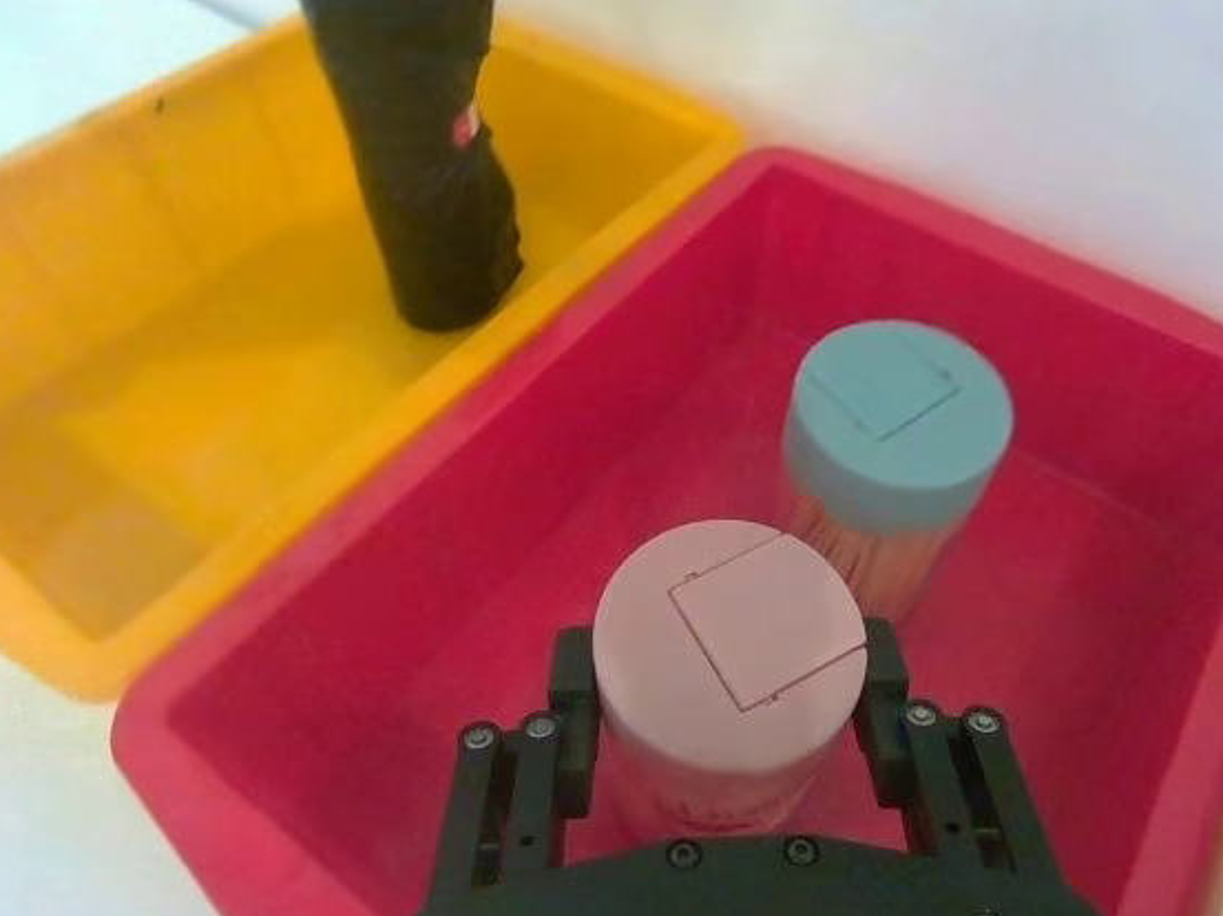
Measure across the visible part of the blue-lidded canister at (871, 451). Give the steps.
Physical size ≈ 4.7 cm
Opposite edges: (791, 403), (971, 511)
Size in the image = sqrt((971 - 791)^2 + (511 - 403)^2) = 210 px
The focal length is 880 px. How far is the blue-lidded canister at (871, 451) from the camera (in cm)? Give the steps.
Depth = focal length * physical size / size in the image = 880 * 4.7 / 210 = 19.7 cm
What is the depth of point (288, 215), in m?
0.342
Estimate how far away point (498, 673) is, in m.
0.240
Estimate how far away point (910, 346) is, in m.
0.206
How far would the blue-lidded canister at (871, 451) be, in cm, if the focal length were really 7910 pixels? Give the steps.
Depth = focal length * physical size / size in the image = 7910 * 4.7 / 210 = 177.0 cm
